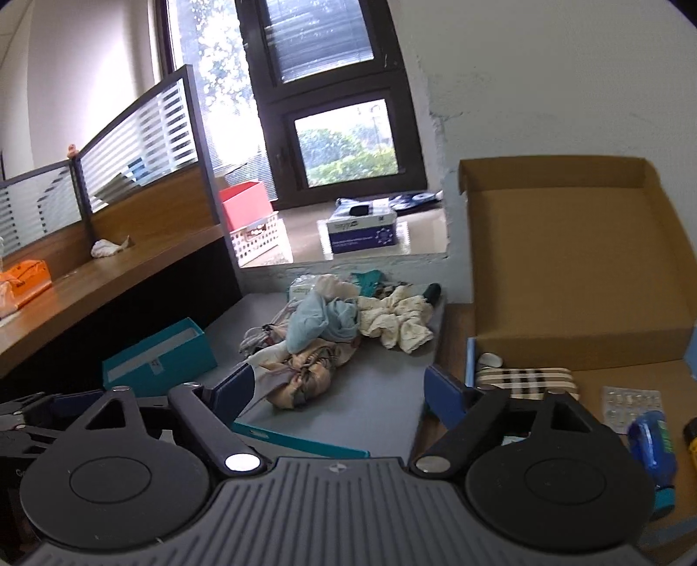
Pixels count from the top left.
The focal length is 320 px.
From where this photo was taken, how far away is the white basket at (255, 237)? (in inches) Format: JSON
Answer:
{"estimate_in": 28.7}
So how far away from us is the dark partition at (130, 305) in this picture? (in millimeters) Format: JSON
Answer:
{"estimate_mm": 448}
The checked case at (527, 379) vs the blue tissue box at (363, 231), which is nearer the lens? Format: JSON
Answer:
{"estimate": "checked case"}
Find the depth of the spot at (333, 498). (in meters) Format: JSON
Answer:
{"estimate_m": 0.047}
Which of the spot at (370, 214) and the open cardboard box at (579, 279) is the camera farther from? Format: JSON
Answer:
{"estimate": "spot at (370, 214)"}
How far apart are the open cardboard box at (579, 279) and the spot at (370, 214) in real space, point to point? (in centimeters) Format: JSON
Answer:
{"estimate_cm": 43.1}
